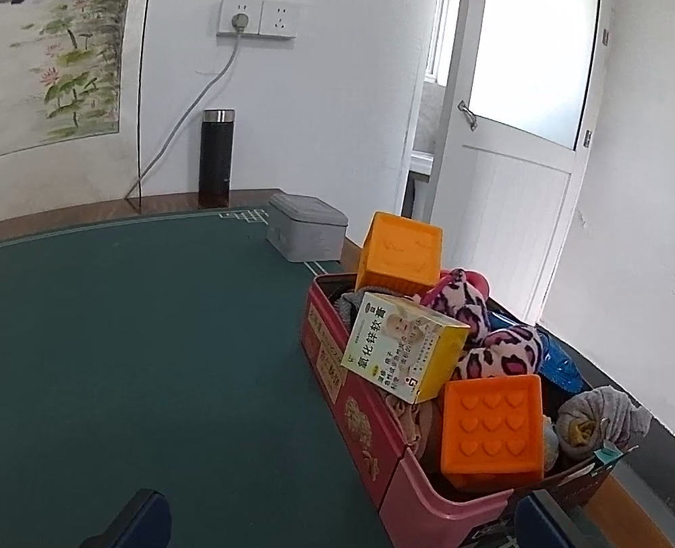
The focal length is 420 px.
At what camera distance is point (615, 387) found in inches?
51.30

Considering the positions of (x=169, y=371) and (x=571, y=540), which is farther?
(x=169, y=371)

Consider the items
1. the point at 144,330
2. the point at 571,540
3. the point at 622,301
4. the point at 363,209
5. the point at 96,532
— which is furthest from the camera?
the point at 622,301

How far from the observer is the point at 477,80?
1003mm

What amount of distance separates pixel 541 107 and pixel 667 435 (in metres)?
1.235

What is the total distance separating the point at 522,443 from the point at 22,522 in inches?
11.37

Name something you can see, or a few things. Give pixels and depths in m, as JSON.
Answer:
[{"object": "pink leopard plush", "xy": [497, 341], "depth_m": 0.221}, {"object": "dark flask", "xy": [218, 156], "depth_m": 0.831}, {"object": "green mat", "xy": [65, 383], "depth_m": 0.276}, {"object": "pink tin container", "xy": [419, 520], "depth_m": 0.169}, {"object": "grey tin", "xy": [307, 228], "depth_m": 0.528}, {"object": "yellow medicine box", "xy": [406, 344], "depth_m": 0.204}]

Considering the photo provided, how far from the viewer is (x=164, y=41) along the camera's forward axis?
0.727m

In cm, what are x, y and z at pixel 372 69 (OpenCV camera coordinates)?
(8.3, -51.5, 94.1)

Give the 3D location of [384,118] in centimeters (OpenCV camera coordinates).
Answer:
(11.7, -40.5, 101.0)

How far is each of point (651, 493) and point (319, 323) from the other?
5.273 ft

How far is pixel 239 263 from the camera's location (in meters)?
0.523

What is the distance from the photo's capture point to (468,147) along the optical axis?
102.8 centimetres

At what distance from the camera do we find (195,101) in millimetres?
814

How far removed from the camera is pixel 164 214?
700 millimetres

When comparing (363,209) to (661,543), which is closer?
(661,543)

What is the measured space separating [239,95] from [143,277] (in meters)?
0.560

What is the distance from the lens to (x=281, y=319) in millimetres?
404
